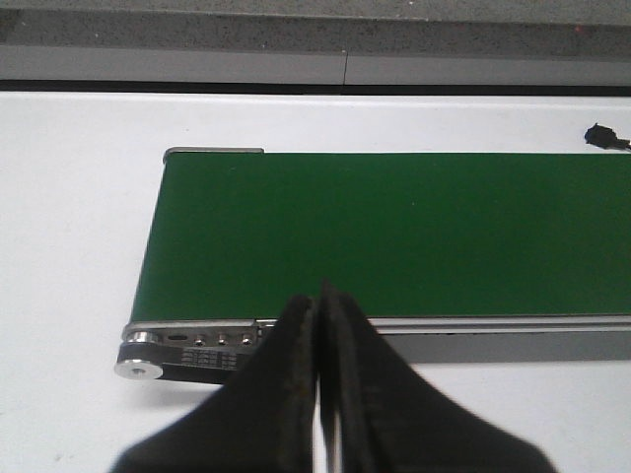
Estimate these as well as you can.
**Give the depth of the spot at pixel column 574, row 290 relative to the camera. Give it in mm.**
328 millimeters

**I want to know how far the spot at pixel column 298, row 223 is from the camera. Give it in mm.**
353 millimeters

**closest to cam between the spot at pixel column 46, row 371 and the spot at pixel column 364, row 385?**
the spot at pixel column 364, row 385

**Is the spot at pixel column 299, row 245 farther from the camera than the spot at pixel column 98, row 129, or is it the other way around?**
the spot at pixel column 98, row 129

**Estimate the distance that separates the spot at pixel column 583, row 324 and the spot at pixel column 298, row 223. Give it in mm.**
201 millimeters

